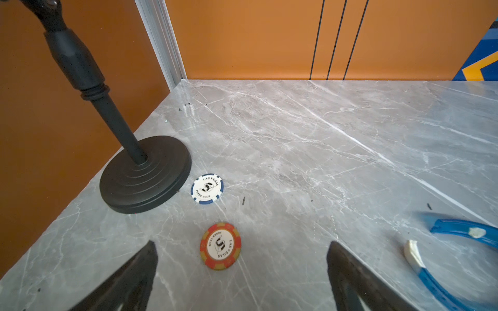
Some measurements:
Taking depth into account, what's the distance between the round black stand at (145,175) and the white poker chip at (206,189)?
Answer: 7.8 centimeters
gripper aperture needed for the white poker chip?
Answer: 4.0 centimeters
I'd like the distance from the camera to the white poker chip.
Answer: 21.3 centimeters
